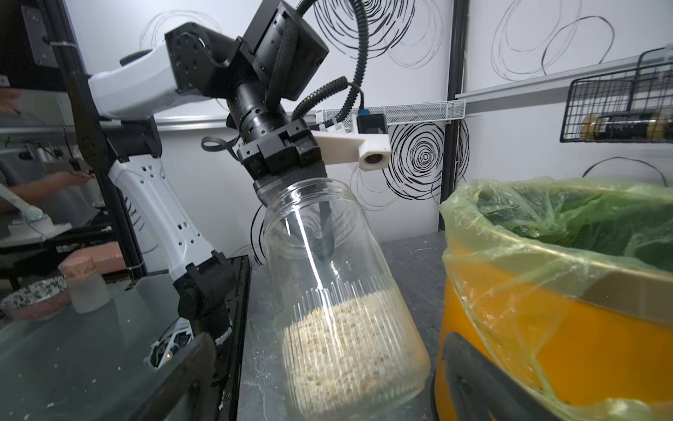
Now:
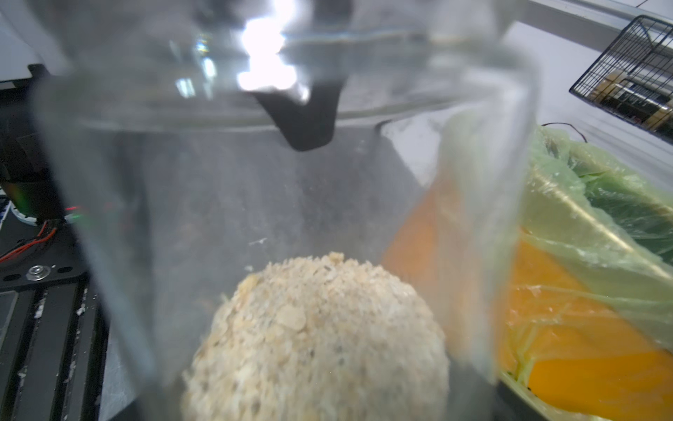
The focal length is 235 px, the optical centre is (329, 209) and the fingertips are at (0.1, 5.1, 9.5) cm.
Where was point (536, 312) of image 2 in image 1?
[500, 309]
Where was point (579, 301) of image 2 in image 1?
[517, 288]
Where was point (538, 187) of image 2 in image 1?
[464, 225]
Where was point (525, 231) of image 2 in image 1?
[459, 253]
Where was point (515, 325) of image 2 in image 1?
[496, 326]
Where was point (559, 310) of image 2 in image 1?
[510, 300]
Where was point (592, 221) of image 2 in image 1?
[489, 232]
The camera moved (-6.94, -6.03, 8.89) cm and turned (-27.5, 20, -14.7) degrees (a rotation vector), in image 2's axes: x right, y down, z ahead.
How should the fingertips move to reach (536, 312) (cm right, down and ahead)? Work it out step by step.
Match in image 1: (500, 309)
Lens distortion: small
Without the rotation = (500, 309) rotated by (27.5, -20, 14.7) degrees = (377, 207)
Parallax in x = 377 - 536 = -159 px
Pixels from centre = 377 - 329 = 48 px
Depth = (focal length × move right - pixels from centre × move ahead) / parallax = (235 × (-6.94) - 48 × 8.89) / (-159) = (-1630.9 - 426.72) / (-159) = -2057.62 / (-159) = 12.9 cm
Right of the camera ≈ 11.4 cm
Down from the camera ≈ 5.3 cm
From the fingertips = (right, down, depth) - fingertips = (11.4, 5.3, 12.9) - (0.1, 5.1, 9.5) = (11.3, 0.2, 3.4) cm
If I closed now, would that point be between the fingertips? no
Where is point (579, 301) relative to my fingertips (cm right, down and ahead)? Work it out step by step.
Match in image 1: (517, 288)
Lens distortion: small
Without the rotation = (517, 288) rotated by (27.5, -20, 14.7) degrees = (394, 195)
Parallax in x = 394 - 579 = -185 px
Pixels from centre = 394 - 329 = 65 px
Depth = (focal length × move right - pixels from centre × move ahead) / parallax = (235 × (-6.94) - 65 × 8.89) / (-185) = (-1630.9 - 577.85) / (-185) = -2208.75 / (-185) = 11.9 cm
Right of the camera ≈ 12.7 cm
Down from the camera ≈ 4.4 cm
From the fingertips = (right, down, depth) - fingertips = (12.7, 4.4, 11.9) - (0.1, 5.1, 9.5) = (12.6, -0.7, 2.4) cm
If I closed now, would that point be between the fingertips? no
